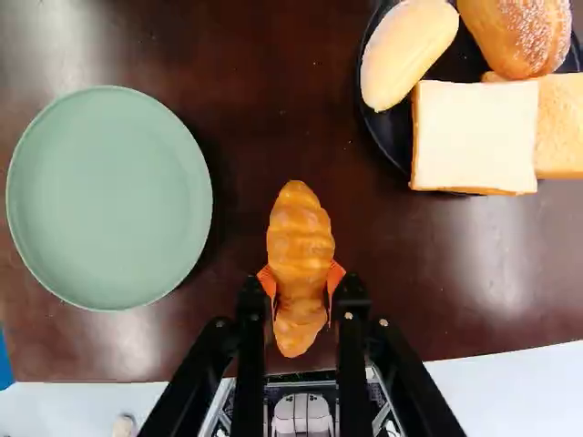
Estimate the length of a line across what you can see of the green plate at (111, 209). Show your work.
Real span: about 25.6 cm
Opposite edges: (79, 91), (138, 306)
Span in pixels = sqrt((138 - 79)^2 + (306 - 91)^2) = 223 px
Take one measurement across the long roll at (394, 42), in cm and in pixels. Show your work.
Real span: about 6.0 cm
Opposite edges: (377, 27), (426, 70)
Span in pixels = sqrt((426 - 377)^2 + (70 - 27)^2) = 65 px
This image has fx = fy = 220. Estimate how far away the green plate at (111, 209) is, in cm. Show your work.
Distance = focal length * real span / span in pixels = 220 * 25.6 / 223 = 25.3 cm
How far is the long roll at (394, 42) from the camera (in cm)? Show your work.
Distance = focal length * real span / span in pixels = 220 * 6.0 / 65 = 20.3 cm
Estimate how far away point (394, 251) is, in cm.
25.5
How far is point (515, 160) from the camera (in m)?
0.20
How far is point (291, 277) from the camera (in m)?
0.15
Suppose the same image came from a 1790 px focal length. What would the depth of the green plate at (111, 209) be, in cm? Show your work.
Distance = focal length * real span / span in pixels = 1790 * 25.6 / 223 = 205.5 cm
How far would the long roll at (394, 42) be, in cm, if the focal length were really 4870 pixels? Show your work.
Distance = focal length * real span / span in pixels = 4870 * 6.0 / 65 = 449.5 cm
